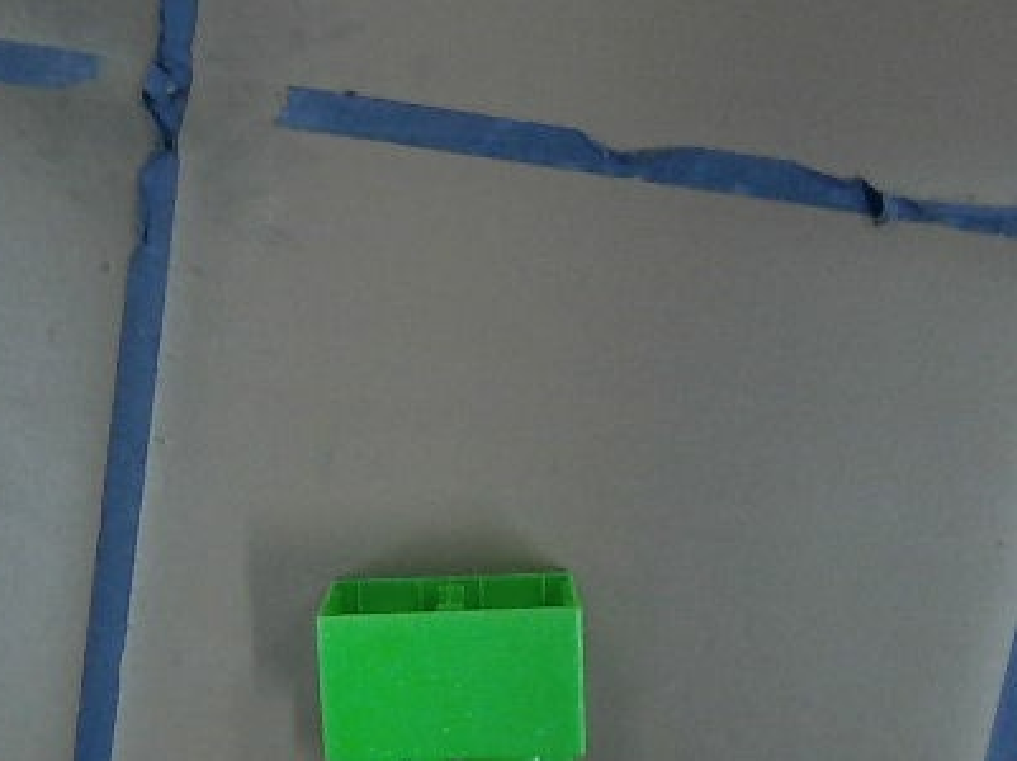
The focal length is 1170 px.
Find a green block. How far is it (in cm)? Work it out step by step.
Pixel: (455, 668)
Opposite edges: (324, 702), (583, 696)
Size in the image = sqrt((583 - 324)**2 + (702 - 696)**2) = 259 px
Physical size ~ 6.1 cm
Distance = focal length * physical size / size in the image = 1170 * 6.1 / 259 = 27.6 cm
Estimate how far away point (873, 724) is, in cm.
31.2
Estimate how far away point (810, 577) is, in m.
0.306
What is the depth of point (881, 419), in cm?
29.8
